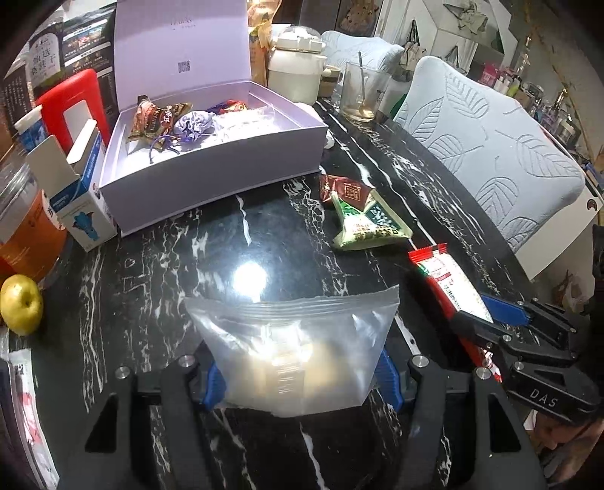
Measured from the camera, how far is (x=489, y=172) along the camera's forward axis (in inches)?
12.23

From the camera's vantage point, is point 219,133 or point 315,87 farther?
point 315,87

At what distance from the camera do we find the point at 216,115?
10.41 inches

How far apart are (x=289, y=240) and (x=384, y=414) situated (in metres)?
0.152

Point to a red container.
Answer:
[72, 102]

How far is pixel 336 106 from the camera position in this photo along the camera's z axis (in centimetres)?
41.7

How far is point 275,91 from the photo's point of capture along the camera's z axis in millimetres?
331

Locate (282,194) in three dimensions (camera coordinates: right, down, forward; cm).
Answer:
(-1.8, -6.0, 22.2)

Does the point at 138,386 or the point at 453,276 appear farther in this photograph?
the point at 453,276

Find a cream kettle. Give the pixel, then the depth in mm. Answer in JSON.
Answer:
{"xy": [298, 68], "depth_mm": 288}

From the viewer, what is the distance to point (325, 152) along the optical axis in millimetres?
283

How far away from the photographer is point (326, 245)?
0.633 ft

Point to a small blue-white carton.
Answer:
[83,204]

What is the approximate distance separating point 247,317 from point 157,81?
1.213ft

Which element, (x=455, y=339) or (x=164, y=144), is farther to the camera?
(x=164, y=144)

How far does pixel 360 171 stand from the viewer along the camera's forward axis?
0.881 ft

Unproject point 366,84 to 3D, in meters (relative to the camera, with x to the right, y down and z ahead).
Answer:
(0.114, -0.298, 0.311)

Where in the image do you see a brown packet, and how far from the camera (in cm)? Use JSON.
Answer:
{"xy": [345, 189], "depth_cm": 22.2}

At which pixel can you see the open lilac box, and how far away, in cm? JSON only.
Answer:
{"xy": [211, 166], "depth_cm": 17.6}

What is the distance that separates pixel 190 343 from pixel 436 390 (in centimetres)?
13.9

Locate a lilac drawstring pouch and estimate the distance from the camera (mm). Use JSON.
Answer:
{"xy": [193, 126], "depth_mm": 235}

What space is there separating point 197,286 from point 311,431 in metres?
0.125

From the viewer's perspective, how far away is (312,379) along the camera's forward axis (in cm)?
7.5
